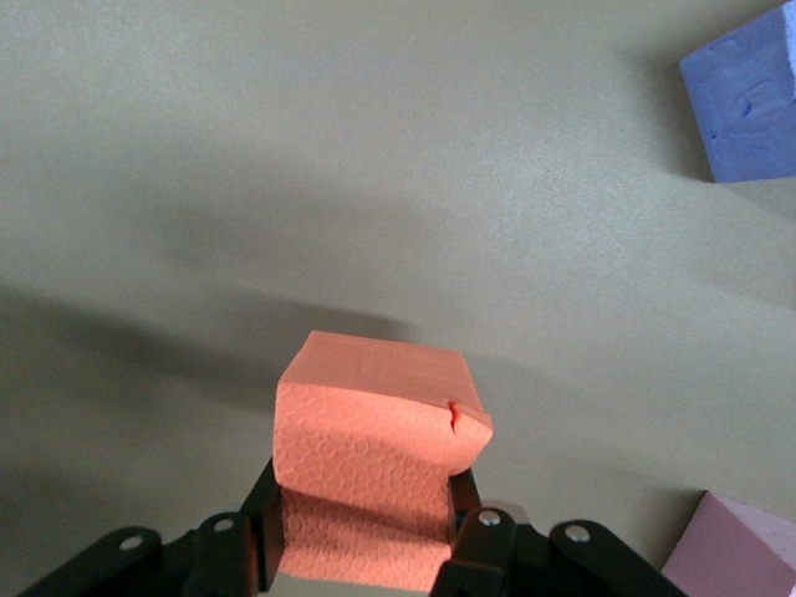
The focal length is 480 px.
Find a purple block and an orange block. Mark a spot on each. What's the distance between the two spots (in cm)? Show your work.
Purple block: at (745, 91), depth ≈ 18.2 cm
Orange block: at (373, 453), depth ≈ 13.1 cm
Difference in the image plane ≈ 18.5 cm
Depth difference = 18.2 − 13.1 = 5.1 cm
Straight-line distance = √(difference in the image plane² + depth difference²) = √(18.5² + 5.1²) = 19.2 cm
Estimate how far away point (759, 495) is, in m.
0.254
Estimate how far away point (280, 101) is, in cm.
22.1
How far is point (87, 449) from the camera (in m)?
0.259
